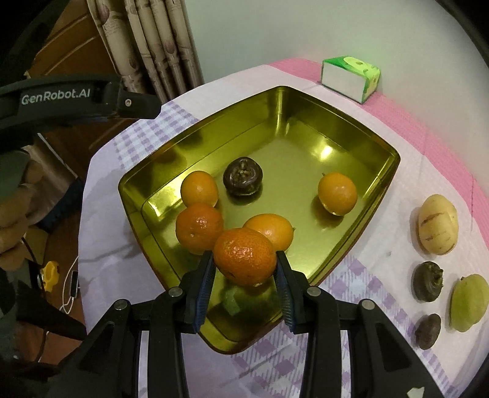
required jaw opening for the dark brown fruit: 36 mm.
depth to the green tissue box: 226 mm.
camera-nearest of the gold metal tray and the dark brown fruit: The gold metal tray.
